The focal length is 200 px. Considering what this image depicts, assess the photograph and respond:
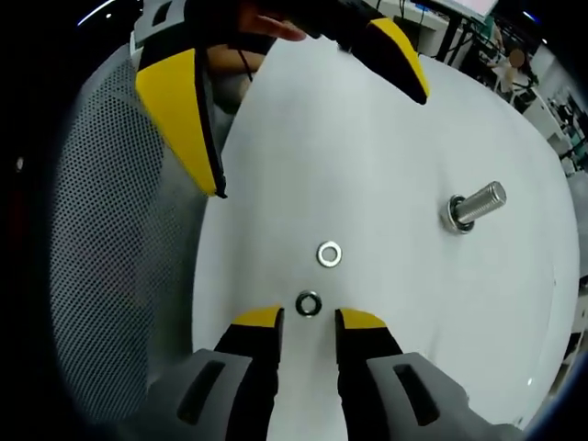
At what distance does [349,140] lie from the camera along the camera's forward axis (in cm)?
16.8

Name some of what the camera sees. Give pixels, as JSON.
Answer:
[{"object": "large bolt", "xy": [475, 207]}]

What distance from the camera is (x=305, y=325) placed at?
130 millimetres

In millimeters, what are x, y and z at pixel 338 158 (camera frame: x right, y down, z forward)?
(33, -59, 163)

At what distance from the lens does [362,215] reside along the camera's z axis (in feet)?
0.488

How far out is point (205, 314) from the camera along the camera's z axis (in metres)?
0.135

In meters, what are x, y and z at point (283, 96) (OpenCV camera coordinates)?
(-0.020, -0.148, 0.191)

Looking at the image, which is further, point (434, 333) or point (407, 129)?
point (407, 129)

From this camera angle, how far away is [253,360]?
6.1 cm

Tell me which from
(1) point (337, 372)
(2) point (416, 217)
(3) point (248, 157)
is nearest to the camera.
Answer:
(1) point (337, 372)

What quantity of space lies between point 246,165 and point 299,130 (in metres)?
0.061

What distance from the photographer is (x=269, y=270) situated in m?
0.142

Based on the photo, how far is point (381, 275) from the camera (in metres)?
0.136

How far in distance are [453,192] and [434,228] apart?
0.051 m

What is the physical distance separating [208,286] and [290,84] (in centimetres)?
24.1

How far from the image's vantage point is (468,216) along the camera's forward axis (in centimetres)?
11.3

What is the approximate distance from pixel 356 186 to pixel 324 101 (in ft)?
0.366

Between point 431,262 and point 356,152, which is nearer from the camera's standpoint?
point 431,262
